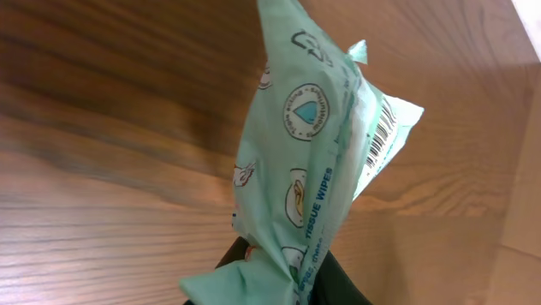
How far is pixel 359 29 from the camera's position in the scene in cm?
22.8

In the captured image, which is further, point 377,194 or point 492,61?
point 492,61

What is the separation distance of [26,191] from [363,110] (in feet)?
0.443

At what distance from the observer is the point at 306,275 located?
7.0 cm

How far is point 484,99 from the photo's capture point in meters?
0.446

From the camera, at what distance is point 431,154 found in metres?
0.351

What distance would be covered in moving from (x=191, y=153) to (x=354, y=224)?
0.180 meters

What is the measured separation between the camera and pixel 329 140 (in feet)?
0.254

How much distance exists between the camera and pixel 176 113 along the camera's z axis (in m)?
0.147

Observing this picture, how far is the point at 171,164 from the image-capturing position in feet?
0.489

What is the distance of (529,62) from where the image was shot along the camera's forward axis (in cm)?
58.0

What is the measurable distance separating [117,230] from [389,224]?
0.274 metres

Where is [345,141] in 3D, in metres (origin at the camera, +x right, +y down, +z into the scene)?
(0.021, -0.003, 0.078)

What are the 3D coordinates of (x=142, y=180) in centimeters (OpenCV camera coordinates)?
(-6.5, 1.4, 14.1)

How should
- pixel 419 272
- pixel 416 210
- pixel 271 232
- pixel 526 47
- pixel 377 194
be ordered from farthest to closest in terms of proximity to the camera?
pixel 526 47
pixel 419 272
pixel 416 210
pixel 377 194
pixel 271 232

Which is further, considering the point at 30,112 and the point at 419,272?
the point at 419,272

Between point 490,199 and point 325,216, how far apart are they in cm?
64.0

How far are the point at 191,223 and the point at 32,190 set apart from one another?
0.246 ft

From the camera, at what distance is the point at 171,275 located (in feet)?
0.519

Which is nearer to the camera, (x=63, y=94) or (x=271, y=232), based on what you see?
(x=271, y=232)

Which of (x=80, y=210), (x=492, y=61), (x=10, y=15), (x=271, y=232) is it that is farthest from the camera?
(x=492, y=61)

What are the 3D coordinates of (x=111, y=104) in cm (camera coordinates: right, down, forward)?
(-7.3, -2.2, 12.8)

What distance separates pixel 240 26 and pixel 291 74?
0.303 feet
